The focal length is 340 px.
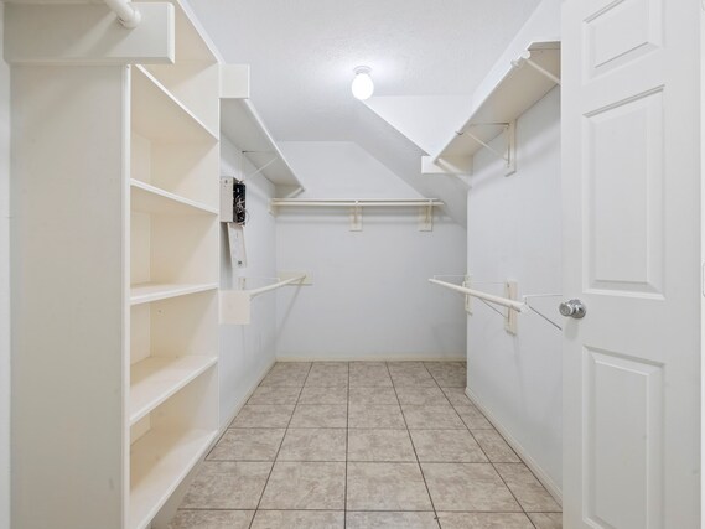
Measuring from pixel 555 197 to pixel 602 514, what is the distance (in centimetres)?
124

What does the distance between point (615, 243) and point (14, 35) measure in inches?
69.5

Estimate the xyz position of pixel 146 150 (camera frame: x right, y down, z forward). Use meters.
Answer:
(-0.84, -0.47, 1.36)

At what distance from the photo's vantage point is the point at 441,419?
2.37 metres

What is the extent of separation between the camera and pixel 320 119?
3.16m

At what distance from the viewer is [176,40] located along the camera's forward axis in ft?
4.07

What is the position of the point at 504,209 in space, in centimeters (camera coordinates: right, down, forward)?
(94, -34, 214)

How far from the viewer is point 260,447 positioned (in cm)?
196

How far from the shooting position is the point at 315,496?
1561 millimetres

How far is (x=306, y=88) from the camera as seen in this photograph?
2.56m

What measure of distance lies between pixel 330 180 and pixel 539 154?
2393 millimetres

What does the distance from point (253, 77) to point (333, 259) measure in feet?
6.50

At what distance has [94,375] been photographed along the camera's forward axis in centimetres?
85

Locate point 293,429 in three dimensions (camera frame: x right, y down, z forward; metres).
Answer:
(-0.39, 1.07, 2.19)

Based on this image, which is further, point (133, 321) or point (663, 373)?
point (133, 321)

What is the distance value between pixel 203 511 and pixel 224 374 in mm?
855

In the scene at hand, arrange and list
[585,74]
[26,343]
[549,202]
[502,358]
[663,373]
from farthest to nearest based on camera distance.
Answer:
[502,358] > [549,202] > [585,74] > [663,373] > [26,343]

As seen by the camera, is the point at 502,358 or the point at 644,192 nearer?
the point at 644,192

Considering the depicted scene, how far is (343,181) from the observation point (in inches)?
149

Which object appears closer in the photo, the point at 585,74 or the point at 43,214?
the point at 43,214

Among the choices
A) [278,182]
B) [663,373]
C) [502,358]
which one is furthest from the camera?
[278,182]

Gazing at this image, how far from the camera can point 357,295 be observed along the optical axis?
3815mm

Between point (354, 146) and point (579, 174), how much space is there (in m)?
2.86
